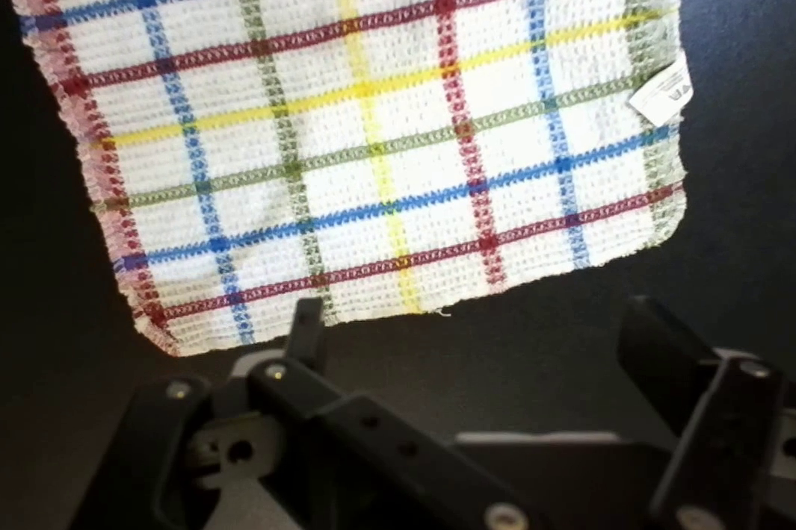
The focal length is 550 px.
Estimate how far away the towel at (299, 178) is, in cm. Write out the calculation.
Physical size: about 29.0 cm
Endpoints: (84, 178), (684, 178)
Size in pixels = 684 - 84 = 600 px
Distance from the camera = focal length * physical size / size in pixels = 550 * 29.0 / 600 = 26.6 cm
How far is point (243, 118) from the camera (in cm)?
25.2
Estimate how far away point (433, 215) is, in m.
0.271
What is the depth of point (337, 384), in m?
0.293
